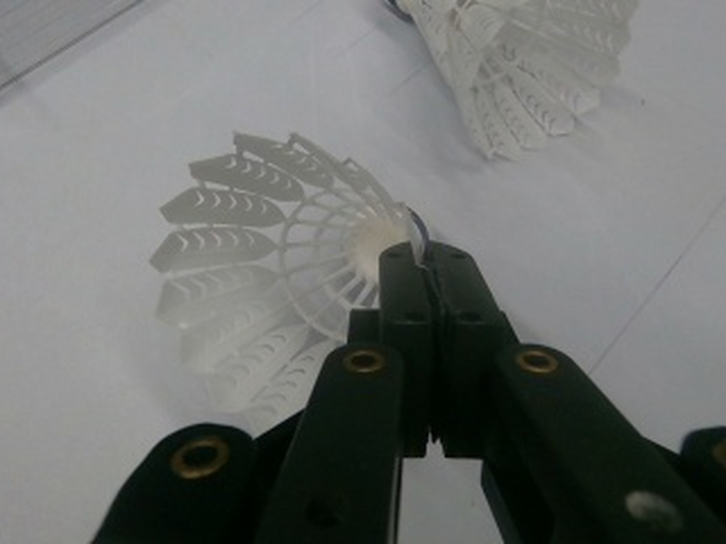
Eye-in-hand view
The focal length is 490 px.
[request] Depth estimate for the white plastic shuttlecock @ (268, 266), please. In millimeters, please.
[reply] 151 mm.
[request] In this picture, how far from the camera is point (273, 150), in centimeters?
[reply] 13.7 cm.
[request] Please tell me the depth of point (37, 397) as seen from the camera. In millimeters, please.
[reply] 155 mm.
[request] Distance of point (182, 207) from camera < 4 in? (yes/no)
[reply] No.
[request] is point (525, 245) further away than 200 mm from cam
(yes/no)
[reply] No.
